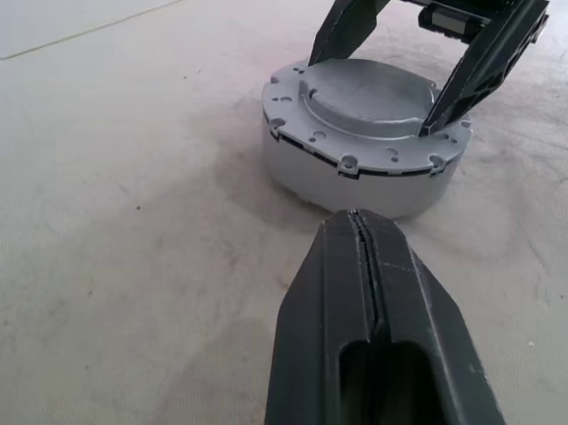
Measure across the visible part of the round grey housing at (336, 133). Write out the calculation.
Actual size ≈ 8.5 cm
Edges: (263, 126), (465, 147)
Size in pixels = sqrt((465 - 263)^2 + (147 - 126)^2) = 203 px
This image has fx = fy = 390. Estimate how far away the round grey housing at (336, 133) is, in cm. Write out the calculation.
Depth = focal length * actual size / size in pixels = 390 * 8.5 / 203 = 16.3 cm
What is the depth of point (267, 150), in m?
0.171
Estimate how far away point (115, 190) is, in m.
0.166
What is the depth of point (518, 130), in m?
0.241
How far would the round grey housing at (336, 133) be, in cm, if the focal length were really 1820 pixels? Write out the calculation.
Depth = focal length * actual size / size in pixels = 1820 * 8.5 / 203 = 76.2 cm
